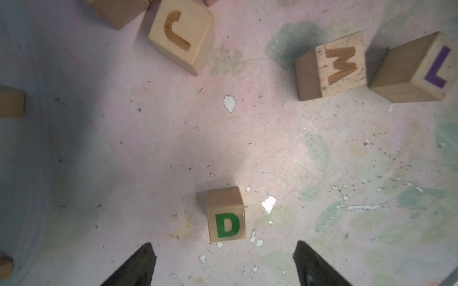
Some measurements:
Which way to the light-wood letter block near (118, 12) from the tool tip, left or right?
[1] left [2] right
1
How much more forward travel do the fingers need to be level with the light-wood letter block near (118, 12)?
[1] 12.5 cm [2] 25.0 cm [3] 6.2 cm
3
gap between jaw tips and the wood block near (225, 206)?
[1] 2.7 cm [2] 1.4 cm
1
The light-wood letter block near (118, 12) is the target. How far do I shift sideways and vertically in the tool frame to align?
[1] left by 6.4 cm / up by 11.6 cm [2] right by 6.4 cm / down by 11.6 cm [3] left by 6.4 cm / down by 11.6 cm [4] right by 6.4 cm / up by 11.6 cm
1
